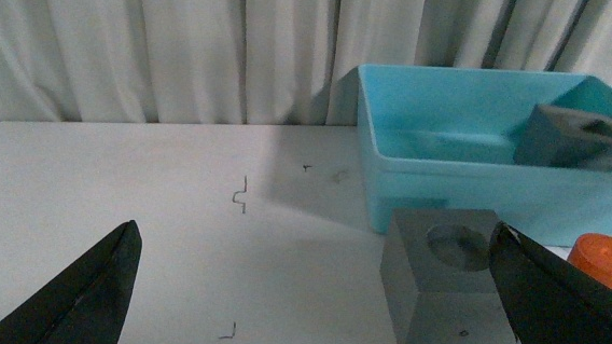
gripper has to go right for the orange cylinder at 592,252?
yes
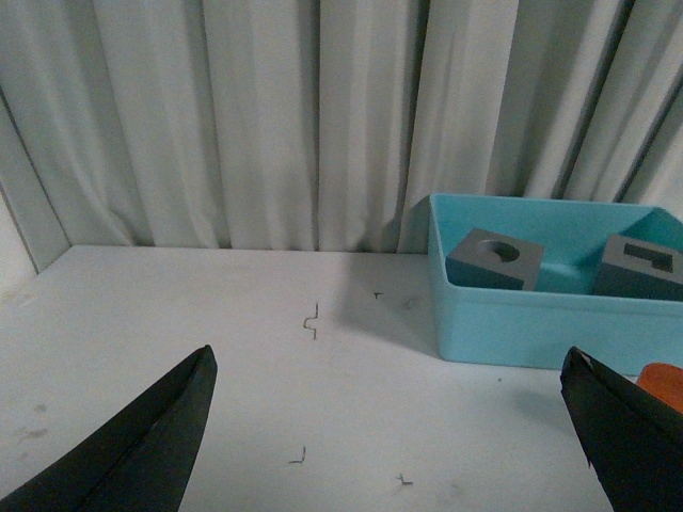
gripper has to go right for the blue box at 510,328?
yes
